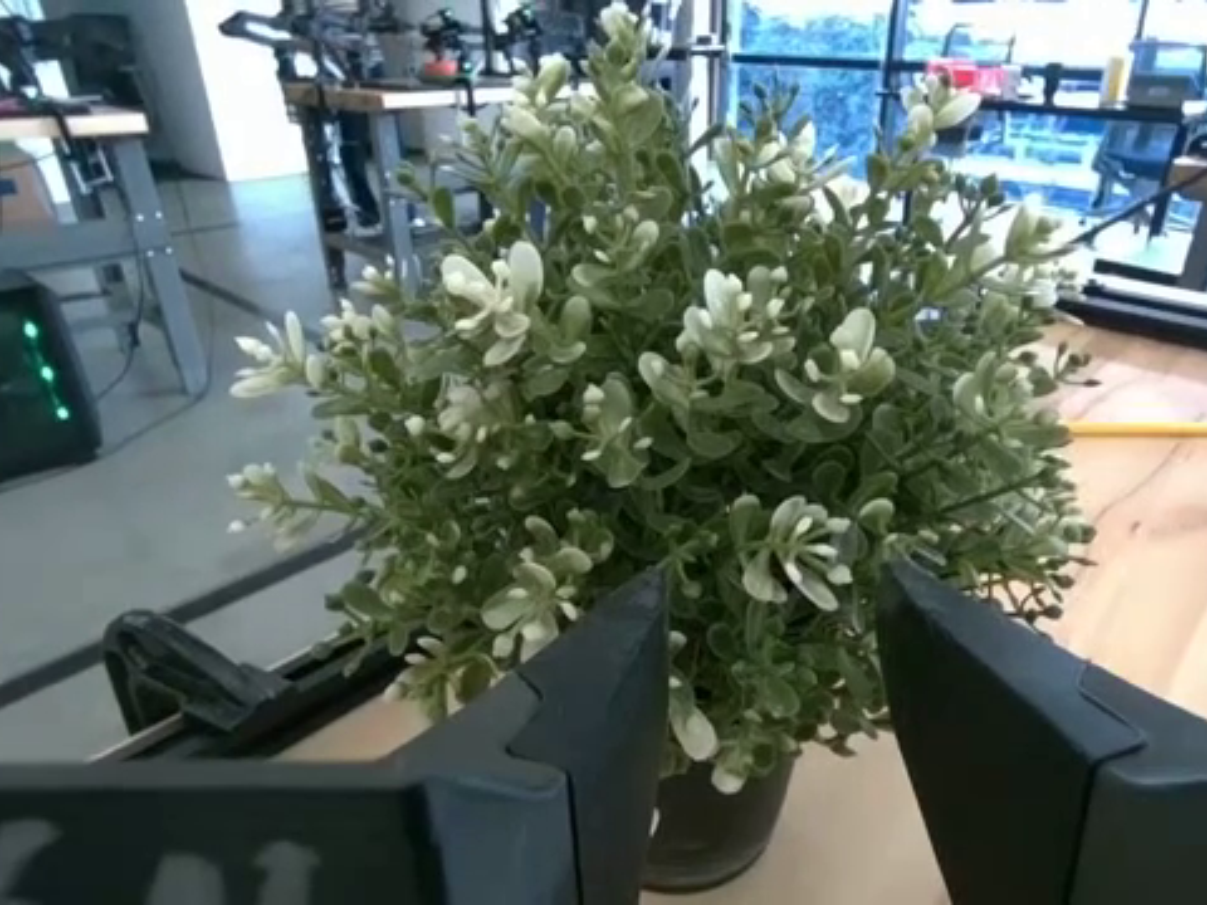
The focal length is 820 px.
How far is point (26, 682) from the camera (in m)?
1.407
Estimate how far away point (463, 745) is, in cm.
6.1
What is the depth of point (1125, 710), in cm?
6.5
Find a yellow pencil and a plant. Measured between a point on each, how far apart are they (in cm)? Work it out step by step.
Yellow pencil: pixel (1142, 431), depth ≈ 52.6 cm
Plant: pixel (717, 385), depth ≈ 14.3 cm
Difference across the image ≈ 28.7 cm
Depth difference = 52.6 - 14.3 = 38.3 cm
Total distance = sqrt(difference across the image^2 + depth difference^2) = sqrt(28.7^2 + 38.3^2) = 47.9 cm
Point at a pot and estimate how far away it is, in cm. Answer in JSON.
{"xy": [712, 838], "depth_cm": 23.3}
